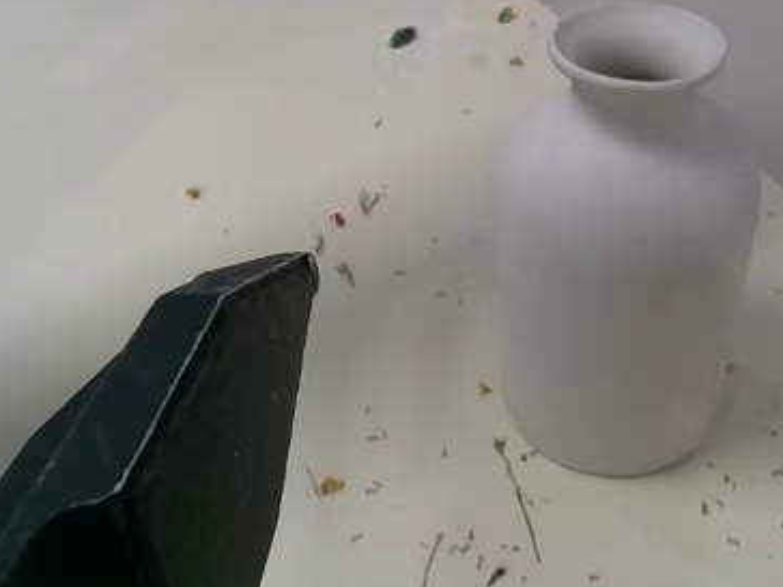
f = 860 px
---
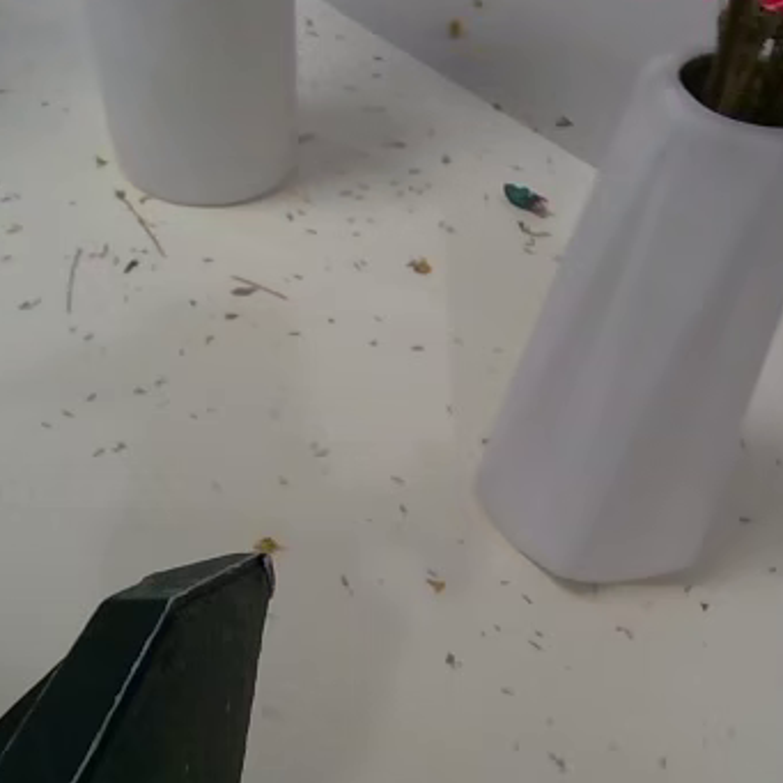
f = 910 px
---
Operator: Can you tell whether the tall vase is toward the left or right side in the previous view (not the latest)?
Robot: right
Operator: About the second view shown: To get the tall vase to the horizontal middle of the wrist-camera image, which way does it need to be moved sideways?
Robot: left
